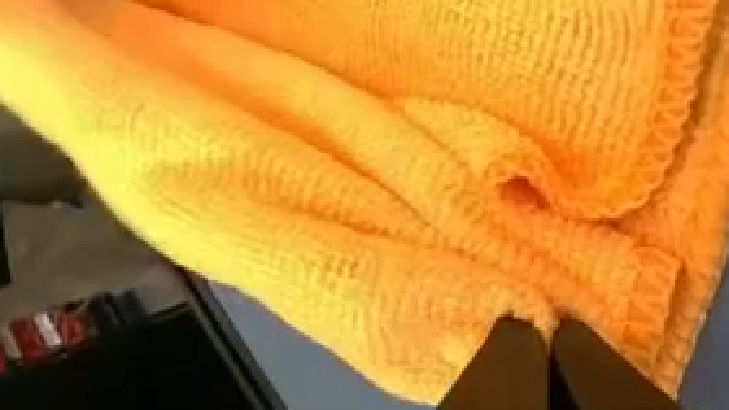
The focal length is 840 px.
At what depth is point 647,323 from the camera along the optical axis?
11.9 centimetres

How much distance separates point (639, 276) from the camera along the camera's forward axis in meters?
0.119

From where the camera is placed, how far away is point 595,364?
0.287 feet

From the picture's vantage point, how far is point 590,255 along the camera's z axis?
0.122 m
